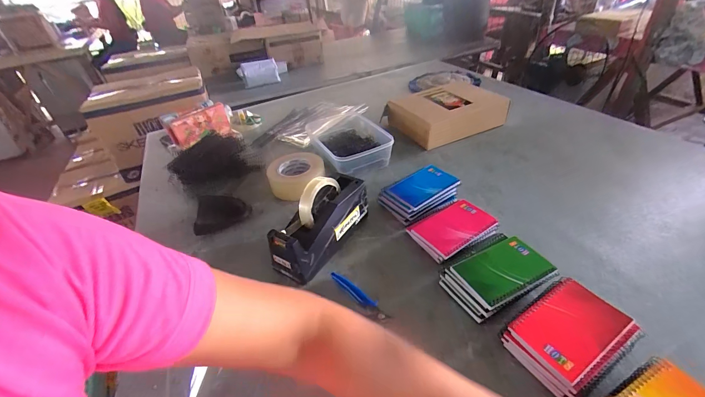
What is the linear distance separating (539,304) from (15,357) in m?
0.488

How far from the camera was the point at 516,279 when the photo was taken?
463 mm

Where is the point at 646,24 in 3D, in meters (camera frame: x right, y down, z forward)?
(1.486, -0.882, 1.592)

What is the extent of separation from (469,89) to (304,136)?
1.828 ft

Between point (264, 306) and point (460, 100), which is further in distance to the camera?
point (460, 100)

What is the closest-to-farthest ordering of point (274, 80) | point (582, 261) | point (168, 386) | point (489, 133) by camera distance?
point (168, 386)
point (582, 261)
point (489, 133)
point (274, 80)

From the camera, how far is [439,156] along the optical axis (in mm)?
806

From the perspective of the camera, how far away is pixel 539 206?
0.622 m

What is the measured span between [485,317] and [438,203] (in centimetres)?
24.9

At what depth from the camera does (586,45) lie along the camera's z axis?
1.944 meters

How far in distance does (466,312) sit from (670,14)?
194.0 cm

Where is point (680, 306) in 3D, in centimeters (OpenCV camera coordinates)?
(46.5, 15.3, 44.7)

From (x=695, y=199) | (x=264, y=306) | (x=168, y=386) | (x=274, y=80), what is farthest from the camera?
(x=274, y=80)

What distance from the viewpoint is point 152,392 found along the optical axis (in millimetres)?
420

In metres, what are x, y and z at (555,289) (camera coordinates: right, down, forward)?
(0.277, 0.124, 0.430)

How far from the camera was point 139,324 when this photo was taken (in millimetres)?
185

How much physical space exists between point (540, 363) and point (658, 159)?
0.677 meters

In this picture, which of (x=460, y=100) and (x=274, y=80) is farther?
(x=274, y=80)

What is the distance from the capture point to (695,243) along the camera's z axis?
1.748ft

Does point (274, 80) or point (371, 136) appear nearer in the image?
point (371, 136)

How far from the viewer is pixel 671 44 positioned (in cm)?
146.2

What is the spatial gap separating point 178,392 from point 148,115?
4.987ft

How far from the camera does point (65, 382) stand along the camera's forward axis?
160 millimetres
